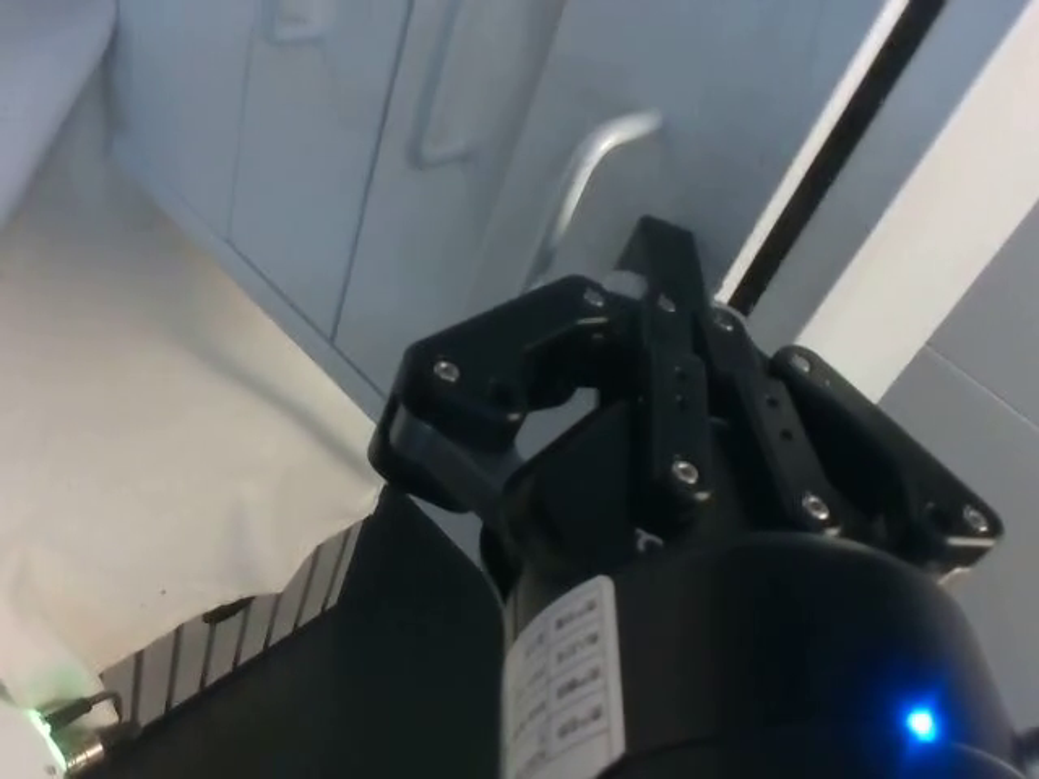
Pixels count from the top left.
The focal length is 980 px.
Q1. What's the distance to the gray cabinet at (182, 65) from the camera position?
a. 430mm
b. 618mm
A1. a

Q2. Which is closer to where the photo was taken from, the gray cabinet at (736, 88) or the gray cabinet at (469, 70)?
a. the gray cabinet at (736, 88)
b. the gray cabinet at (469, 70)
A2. a

